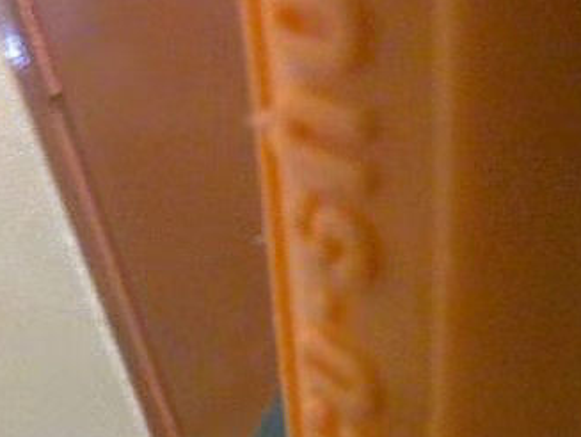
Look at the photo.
Pixel (57, 254) or pixel (310, 391), farther from camera?
pixel (57, 254)
Which of pixel (365, 418) and pixel (66, 210) is the camera farther from?
pixel (66, 210)
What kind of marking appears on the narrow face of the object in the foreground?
There are raised, embossed characters in the same color as the surrounding surface.
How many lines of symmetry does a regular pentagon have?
A regular pentagon has five lines of symmetry.
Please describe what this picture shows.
The picture is a blurry close-up of an orange, plastic-looking object with raised characters along its edge, beside a reddish-brown surface and a pale area at the left.
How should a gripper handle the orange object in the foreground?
It should close slowly and apply only moderate, even pressure, as the material and rigidity of the object are uncertain.
Does pixel (23, 189) or the point at (551, 224) sit farther from the camera?
pixel (23, 189)
